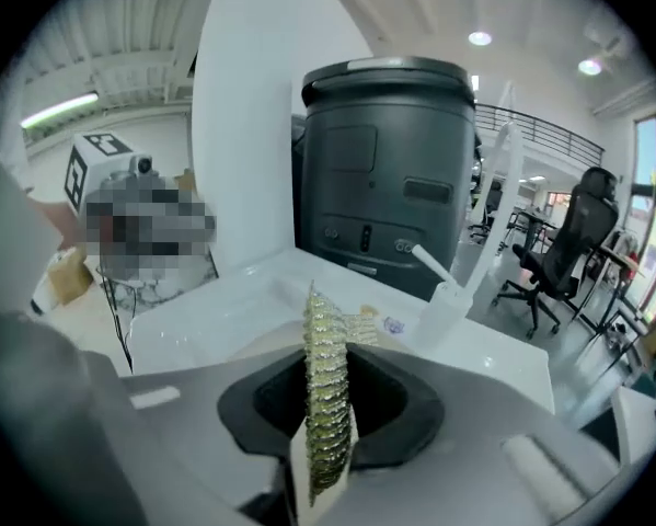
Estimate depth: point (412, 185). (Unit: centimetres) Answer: About 36.0 cm from the camera.
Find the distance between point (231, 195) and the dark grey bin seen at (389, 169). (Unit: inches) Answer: Around 15.9 in, point to point.
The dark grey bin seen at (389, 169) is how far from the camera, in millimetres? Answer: Approximately 366 mm.
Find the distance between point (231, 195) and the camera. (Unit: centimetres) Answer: 36.9 cm from the camera.
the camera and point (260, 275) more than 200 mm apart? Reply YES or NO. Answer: YES
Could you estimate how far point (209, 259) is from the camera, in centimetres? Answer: Approximately 60.4 cm.
